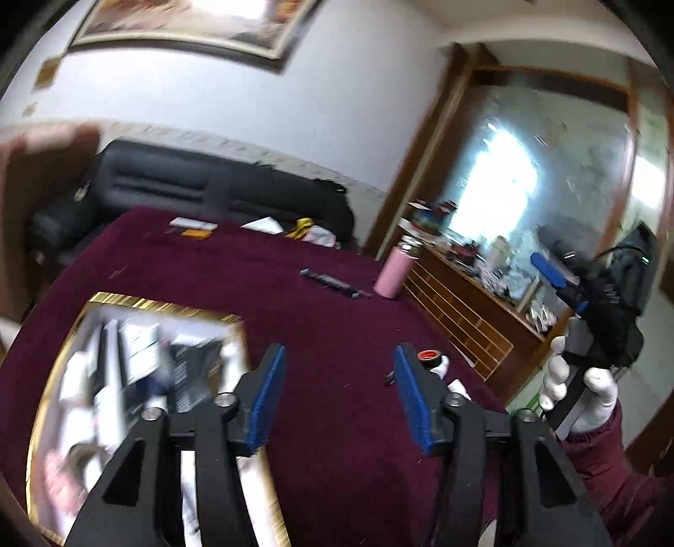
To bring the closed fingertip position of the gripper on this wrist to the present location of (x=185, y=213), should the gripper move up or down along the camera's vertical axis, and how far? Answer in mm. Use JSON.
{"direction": "up", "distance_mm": 246}

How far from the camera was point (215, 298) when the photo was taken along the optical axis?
1.343 ft

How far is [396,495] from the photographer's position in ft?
0.727

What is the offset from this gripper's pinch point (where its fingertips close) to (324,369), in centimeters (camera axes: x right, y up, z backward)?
(-1.9, -9.3, -24.8)

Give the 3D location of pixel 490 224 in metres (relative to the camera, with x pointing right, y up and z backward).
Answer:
(0.848, 0.341, -1.230)

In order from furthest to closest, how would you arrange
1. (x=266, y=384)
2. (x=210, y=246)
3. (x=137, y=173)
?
(x=137, y=173), (x=210, y=246), (x=266, y=384)

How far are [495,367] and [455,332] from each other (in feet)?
0.875

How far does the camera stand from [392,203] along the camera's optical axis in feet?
5.854

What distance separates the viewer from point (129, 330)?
0.258m

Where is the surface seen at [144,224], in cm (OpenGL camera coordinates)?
(-47.9, 15.1, -49.8)

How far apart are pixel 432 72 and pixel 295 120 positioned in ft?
4.051

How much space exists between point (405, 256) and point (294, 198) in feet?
3.629

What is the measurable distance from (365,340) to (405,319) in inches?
7.30

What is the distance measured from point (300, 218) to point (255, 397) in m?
1.616

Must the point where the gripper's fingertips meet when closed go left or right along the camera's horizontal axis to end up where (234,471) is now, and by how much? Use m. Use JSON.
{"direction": "left", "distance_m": 0.026}

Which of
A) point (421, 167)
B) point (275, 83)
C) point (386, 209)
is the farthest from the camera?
point (386, 209)

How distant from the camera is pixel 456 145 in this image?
1423 millimetres

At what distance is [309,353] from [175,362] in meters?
0.208

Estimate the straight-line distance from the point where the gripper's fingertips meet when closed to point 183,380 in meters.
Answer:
0.197

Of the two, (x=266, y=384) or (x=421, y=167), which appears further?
(x=421, y=167)

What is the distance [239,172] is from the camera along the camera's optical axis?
4.428 feet

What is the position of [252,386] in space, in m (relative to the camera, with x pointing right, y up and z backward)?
(-0.030, -0.036, -0.083)

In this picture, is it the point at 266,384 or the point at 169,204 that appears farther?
the point at 169,204

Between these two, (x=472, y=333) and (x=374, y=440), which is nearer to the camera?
(x=374, y=440)

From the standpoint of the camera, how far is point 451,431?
6.4 centimetres

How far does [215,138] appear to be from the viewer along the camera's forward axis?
52.23 inches

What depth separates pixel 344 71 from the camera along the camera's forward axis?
133.1 cm
